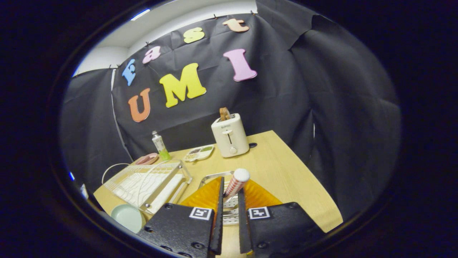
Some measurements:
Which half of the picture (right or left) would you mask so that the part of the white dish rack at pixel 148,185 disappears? Left.
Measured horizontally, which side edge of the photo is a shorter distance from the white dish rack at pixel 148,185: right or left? Left.
